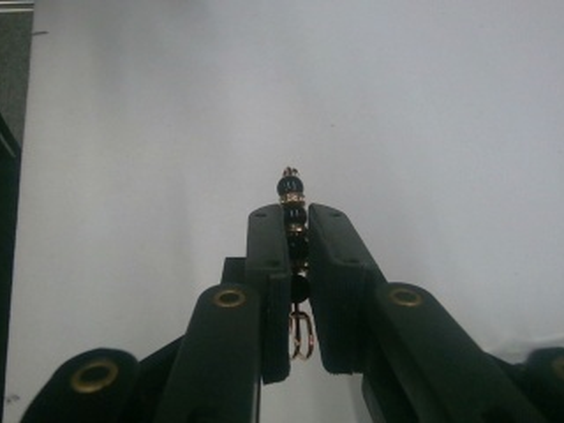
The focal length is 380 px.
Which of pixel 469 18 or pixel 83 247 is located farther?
pixel 469 18

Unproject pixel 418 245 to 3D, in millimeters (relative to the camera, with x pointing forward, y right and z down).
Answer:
(203, 70, 18)

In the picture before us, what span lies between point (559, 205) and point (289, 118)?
0.158 meters

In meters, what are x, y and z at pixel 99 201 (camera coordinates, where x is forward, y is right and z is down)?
(0.187, -0.092, -0.005)

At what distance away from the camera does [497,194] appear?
221 millimetres

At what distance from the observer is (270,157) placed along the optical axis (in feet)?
0.688

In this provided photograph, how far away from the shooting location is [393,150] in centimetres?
22.3

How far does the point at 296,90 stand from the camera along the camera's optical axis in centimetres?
22.9

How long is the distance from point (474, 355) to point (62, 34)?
0.263 metres

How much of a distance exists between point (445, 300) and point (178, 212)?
5.46 inches

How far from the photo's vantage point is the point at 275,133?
0.216 m

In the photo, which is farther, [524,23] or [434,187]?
[524,23]

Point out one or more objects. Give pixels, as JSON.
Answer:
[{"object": "small beaded earring", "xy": [289, 205]}]

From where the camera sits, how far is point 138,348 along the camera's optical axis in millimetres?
165

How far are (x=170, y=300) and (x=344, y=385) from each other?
0.087m

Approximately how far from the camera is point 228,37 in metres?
0.237

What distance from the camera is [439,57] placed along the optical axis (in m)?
0.254

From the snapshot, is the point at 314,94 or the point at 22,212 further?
the point at 314,94
